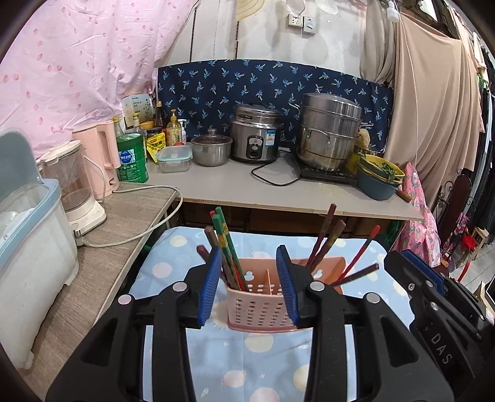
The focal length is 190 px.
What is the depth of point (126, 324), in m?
0.051
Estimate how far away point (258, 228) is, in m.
0.761
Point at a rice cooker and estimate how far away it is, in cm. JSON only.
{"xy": [256, 126], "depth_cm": 76.8}
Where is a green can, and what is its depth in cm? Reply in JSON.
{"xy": [133, 170], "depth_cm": 59.3}
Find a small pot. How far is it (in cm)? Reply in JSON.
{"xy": [210, 148], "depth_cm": 77.2}
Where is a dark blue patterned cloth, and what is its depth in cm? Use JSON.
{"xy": [205, 91], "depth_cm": 93.8}
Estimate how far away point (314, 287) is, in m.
0.075
